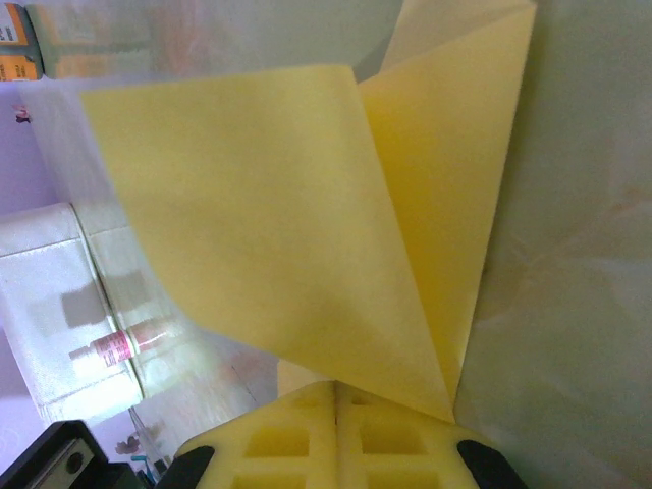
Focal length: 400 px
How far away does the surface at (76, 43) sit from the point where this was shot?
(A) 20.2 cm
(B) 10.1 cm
(A)
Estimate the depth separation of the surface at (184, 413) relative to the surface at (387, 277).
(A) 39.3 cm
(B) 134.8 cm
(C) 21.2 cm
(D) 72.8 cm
(C)
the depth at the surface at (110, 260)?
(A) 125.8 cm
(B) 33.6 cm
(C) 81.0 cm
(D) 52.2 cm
(B)
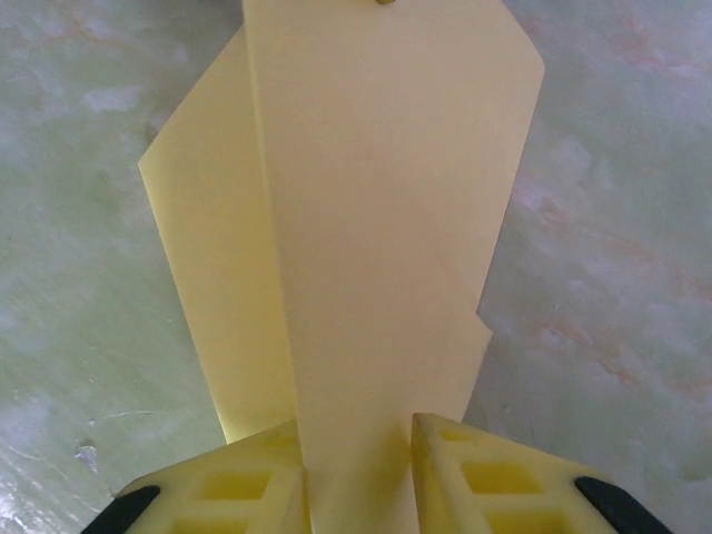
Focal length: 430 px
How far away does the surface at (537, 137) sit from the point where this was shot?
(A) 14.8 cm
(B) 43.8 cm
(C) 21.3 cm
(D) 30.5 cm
(A)
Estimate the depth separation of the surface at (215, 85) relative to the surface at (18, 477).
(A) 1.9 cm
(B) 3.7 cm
(B)
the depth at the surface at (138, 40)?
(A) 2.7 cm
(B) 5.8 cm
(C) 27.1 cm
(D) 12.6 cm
(D)
